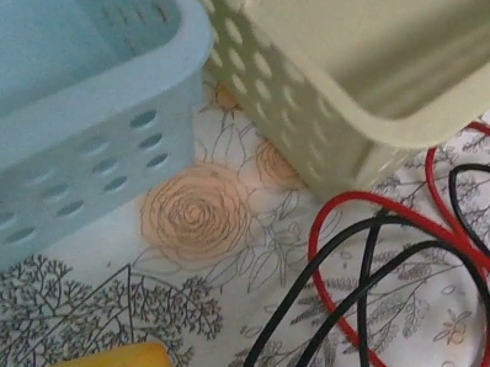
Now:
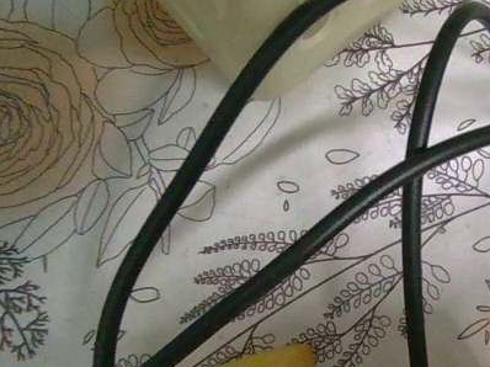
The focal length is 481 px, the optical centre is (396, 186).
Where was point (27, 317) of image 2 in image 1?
[212, 317]
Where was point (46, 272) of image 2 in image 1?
[221, 294]
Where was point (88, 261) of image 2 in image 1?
[243, 290]
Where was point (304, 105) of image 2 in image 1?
[354, 212]
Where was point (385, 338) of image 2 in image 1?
[396, 337]
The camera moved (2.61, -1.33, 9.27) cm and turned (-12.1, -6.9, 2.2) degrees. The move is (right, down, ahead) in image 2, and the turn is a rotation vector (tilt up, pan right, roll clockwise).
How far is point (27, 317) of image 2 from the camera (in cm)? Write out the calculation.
Same point in image 1: (212, 317)
Lens distortion: too large to triangulate
Depth ≈ 8.9 cm
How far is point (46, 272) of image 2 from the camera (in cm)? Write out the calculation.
Same point in image 1: (221, 294)
Lens distortion: too large to triangulate
Depth ≈ 9.1 cm
